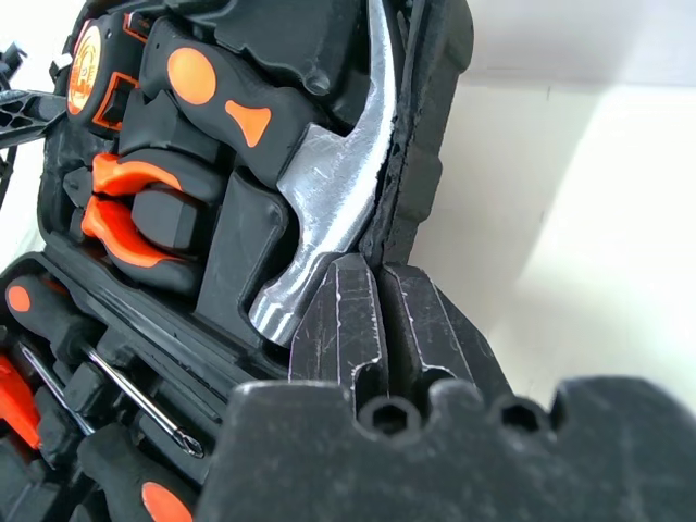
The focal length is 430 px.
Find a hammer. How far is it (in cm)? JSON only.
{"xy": [327, 208], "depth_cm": 11.1}
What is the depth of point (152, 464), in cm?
15.0
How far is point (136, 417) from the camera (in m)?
0.165
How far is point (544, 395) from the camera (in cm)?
12.8
